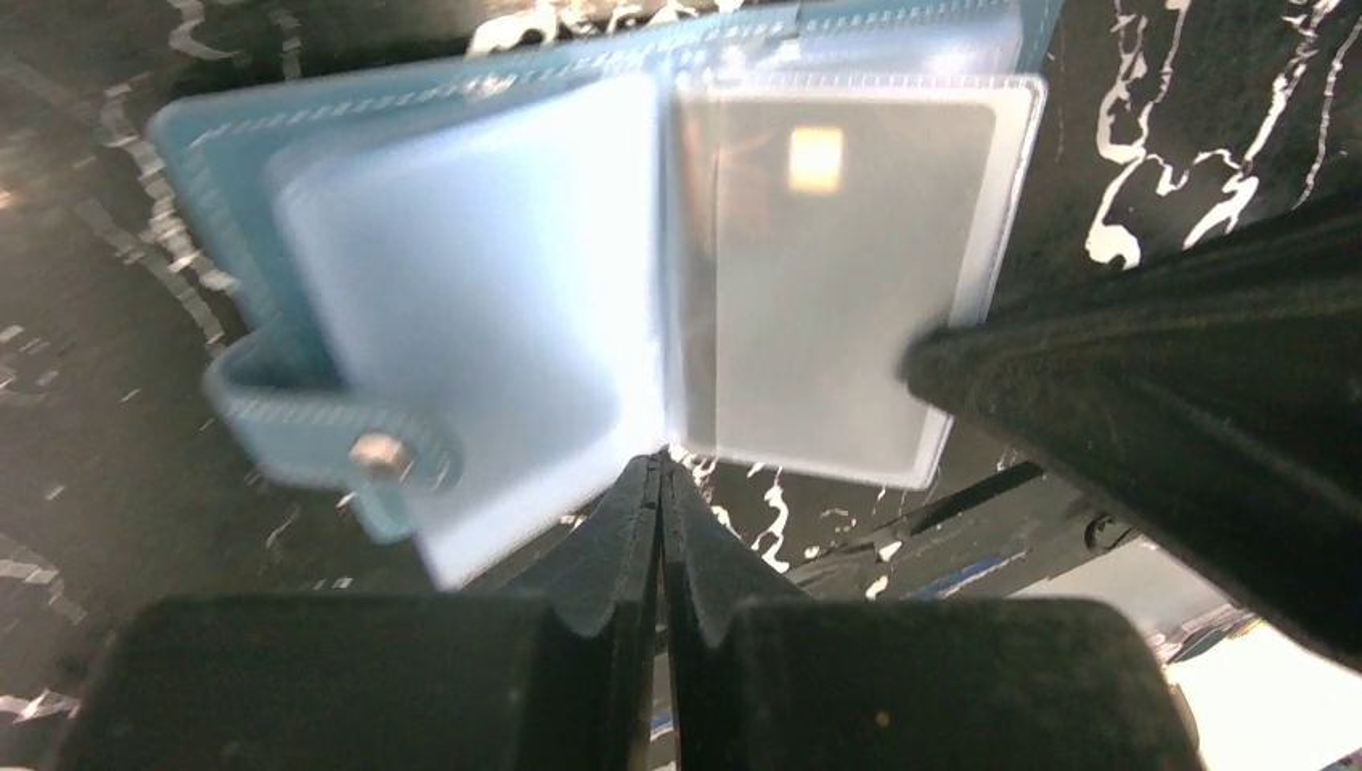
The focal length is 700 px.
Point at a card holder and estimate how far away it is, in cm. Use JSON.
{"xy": [513, 333], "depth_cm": 13.2}
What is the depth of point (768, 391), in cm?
15.3
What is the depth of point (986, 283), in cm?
12.8
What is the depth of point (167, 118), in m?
0.094
